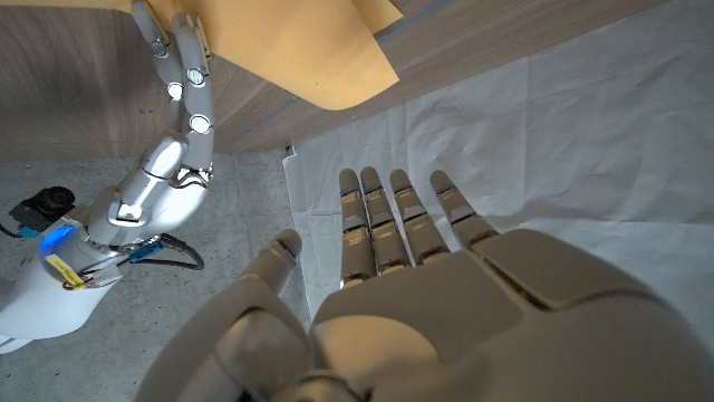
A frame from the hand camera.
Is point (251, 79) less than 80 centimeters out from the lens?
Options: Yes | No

Yes

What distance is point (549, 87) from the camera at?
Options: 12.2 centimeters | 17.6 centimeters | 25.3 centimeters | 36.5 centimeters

36.5 centimeters

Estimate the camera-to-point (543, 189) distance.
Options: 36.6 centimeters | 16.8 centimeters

36.6 centimeters

